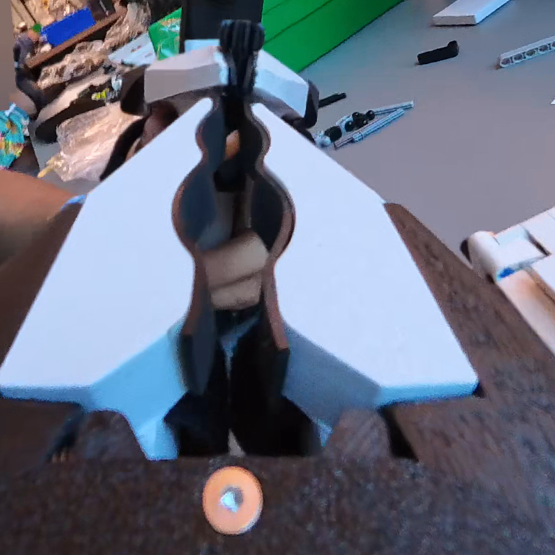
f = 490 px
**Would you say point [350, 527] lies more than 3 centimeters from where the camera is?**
yes

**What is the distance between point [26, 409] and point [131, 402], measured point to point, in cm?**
From point [26, 409] to point [131, 402] it is 1.3 centimeters.

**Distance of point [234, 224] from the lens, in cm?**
From the viewpoint of this photo, point [234, 224] is 22.3 centimeters away.

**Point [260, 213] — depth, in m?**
The camera sees point [260, 213] at a depth of 0.108 meters.

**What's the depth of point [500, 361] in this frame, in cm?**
Point [500, 361] appears at a camera distance of 7.4 centimeters.

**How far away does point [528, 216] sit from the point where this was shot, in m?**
From where the picture was taken, point [528, 216] is about 0.239 meters away.

